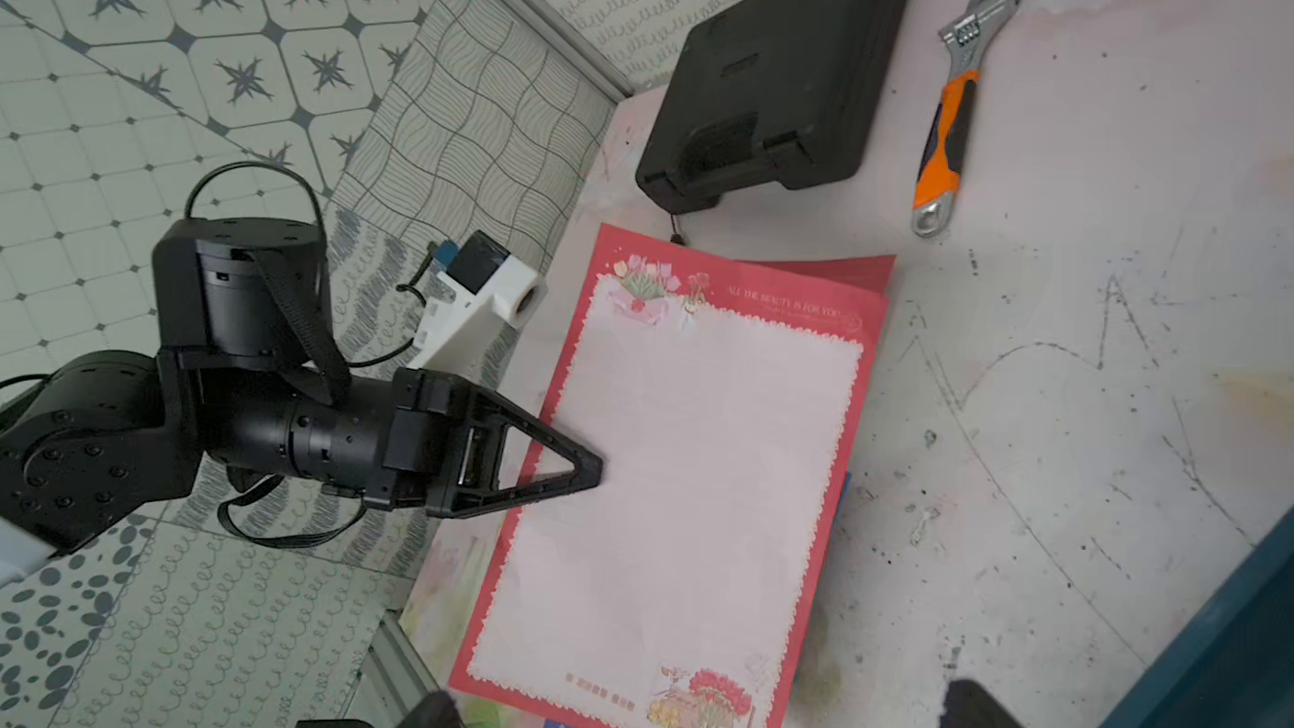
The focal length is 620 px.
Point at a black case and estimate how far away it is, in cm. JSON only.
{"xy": [770, 103], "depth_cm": 49.5}
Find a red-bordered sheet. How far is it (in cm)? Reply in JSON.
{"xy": [636, 631], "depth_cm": 31.8}
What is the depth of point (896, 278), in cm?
42.5
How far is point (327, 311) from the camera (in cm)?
32.0
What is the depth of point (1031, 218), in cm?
37.2
